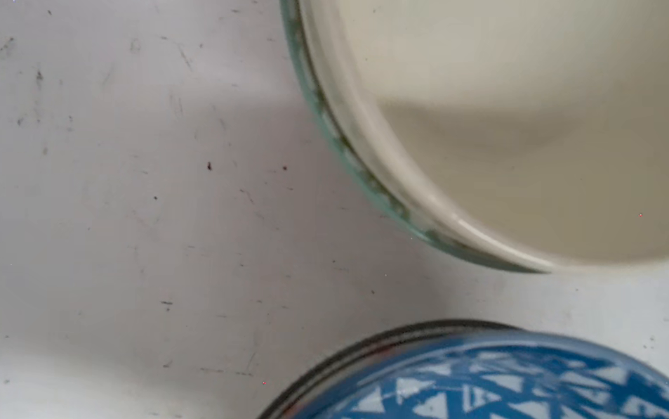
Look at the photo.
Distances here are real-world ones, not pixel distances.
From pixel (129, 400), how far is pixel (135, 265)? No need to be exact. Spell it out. four centimetres
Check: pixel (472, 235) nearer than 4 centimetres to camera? no
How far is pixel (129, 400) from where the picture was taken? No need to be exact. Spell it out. fourteen centimetres
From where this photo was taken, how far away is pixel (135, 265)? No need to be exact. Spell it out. fourteen centimetres
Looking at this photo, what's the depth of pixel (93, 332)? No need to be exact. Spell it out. fourteen centimetres
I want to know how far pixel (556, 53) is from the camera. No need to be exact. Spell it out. fourteen centimetres
